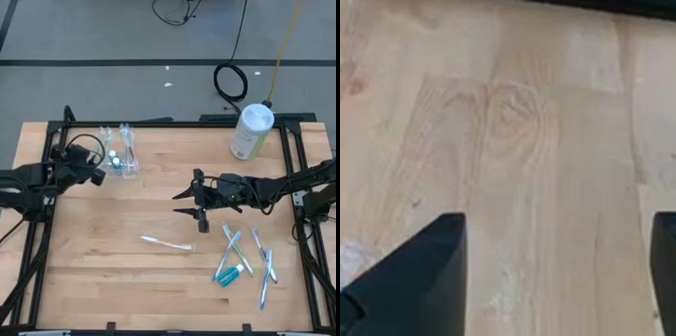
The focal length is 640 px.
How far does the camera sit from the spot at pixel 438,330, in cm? 8.0 cm.
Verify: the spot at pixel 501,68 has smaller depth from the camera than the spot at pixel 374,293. No.
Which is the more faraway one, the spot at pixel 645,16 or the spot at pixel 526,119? The spot at pixel 645,16.
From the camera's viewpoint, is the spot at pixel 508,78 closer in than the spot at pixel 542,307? No.
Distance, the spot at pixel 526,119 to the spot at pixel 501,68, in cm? 5.8 cm.
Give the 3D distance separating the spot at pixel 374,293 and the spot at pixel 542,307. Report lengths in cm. 24.0 cm.
